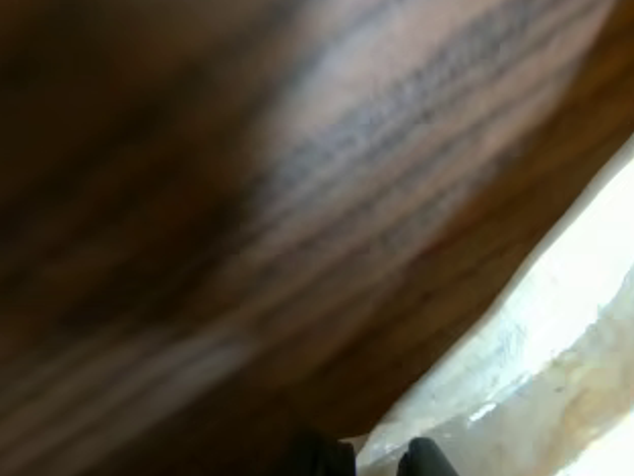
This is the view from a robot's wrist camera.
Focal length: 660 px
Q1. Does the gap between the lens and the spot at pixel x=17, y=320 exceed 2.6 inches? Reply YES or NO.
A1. YES

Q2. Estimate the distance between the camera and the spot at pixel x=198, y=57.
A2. About 3.7 inches from the camera.

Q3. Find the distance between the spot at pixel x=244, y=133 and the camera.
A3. Close to 3.9 inches.

